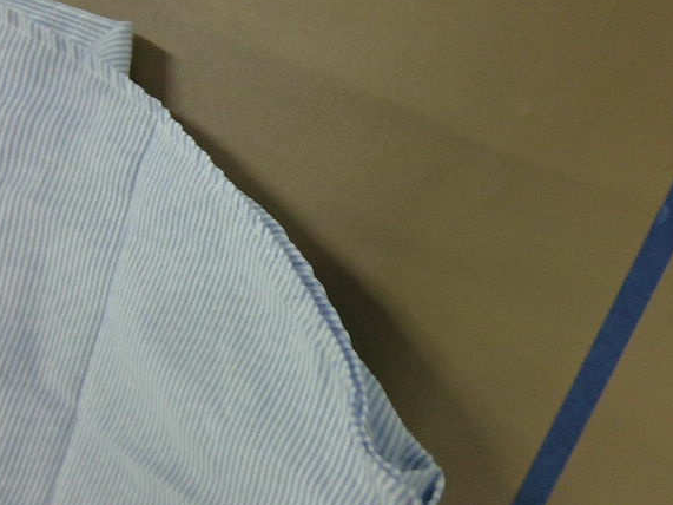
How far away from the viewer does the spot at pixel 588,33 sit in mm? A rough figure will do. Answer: Maybe 186 millimeters.
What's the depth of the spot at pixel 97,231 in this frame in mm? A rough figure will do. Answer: 221 millimeters, roughly.
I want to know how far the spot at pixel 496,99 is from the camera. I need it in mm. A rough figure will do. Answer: It's about 194 millimeters away.
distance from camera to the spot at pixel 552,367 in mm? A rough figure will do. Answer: The spot at pixel 552,367 sits about 192 millimeters away.
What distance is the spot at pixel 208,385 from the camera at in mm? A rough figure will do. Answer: Approximately 202 millimeters.
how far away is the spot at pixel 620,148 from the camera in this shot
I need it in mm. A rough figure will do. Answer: Somewhere near 184 millimeters.
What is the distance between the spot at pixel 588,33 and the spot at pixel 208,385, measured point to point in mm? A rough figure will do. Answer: 184 millimeters
